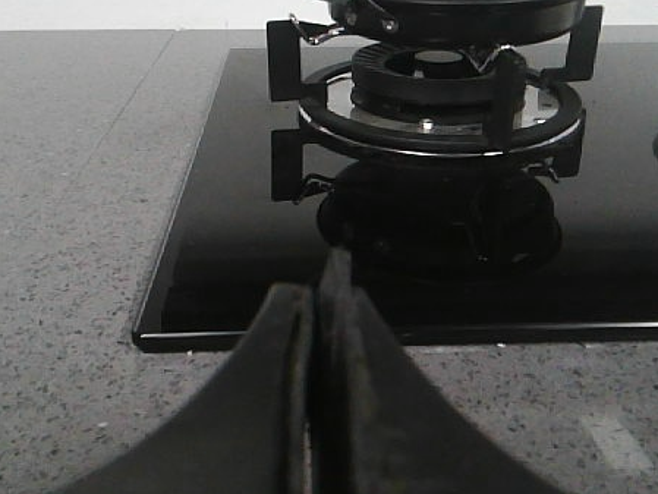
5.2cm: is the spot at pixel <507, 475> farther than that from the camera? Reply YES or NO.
YES.
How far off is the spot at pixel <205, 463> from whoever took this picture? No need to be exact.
It's about 6cm away.
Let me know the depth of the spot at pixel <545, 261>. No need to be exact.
Somewhere near 30cm.
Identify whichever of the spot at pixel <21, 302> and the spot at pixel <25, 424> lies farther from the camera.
the spot at pixel <21, 302>
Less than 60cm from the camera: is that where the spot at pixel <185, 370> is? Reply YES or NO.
YES.
